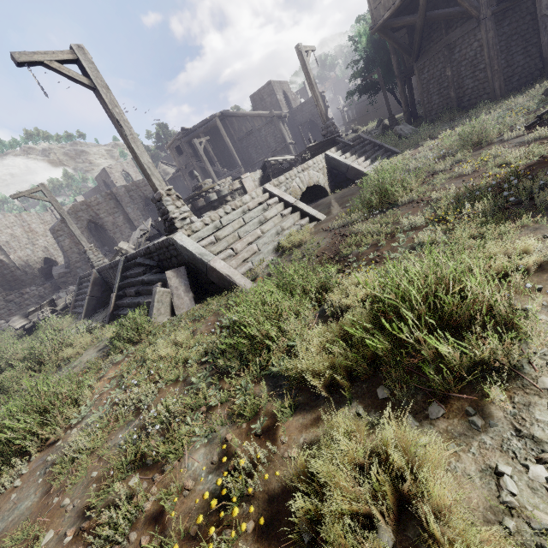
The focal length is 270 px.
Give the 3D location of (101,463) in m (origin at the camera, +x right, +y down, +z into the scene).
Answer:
(-1.86, 2.05, 2.96)

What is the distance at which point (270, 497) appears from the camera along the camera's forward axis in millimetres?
1882

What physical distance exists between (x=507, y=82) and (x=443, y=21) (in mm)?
4820

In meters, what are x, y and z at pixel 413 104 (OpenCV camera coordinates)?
(11.64, -14.13, 22.78)

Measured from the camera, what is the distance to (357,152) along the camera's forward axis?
12688 millimetres

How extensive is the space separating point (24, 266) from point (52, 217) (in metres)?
14.8

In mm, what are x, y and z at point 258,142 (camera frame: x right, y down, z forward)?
(-1720, -14271, 29750)

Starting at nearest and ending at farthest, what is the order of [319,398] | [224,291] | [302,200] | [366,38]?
[319,398] → [224,291] → [302,200] → [366,38]

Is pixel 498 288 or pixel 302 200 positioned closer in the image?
pixel 498 288

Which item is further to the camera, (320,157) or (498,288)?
(320,157)

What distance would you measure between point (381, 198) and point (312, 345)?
4975mm

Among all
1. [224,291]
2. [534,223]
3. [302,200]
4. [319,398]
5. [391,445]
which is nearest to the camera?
[391,445]

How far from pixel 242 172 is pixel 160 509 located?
30.0 m

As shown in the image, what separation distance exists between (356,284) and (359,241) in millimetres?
1763

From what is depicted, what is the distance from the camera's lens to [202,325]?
5.17 metres

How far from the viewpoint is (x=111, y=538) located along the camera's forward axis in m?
2.02

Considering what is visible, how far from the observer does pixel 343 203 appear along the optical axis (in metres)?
9.03

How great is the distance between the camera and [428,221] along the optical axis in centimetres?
473

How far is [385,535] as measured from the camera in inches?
56.2

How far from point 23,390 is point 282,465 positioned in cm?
755

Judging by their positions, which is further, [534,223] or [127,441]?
[534,223]

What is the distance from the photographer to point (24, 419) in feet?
13.4

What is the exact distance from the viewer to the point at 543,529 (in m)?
1.22
